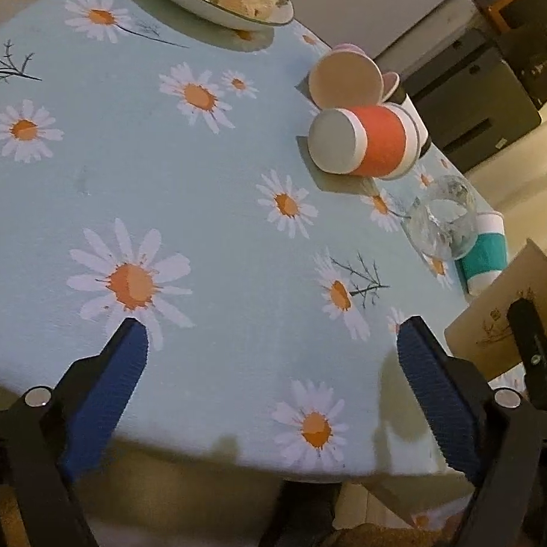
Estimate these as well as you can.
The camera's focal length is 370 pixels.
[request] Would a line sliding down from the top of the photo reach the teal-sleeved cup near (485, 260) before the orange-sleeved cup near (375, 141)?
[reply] no
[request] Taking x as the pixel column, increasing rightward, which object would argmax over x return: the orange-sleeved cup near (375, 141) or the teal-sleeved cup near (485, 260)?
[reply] the teal-sleeved cup
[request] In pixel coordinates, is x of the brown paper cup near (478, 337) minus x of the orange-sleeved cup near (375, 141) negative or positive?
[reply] positive
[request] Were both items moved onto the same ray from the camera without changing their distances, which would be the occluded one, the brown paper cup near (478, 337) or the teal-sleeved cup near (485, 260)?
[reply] the teal-sleeved cup
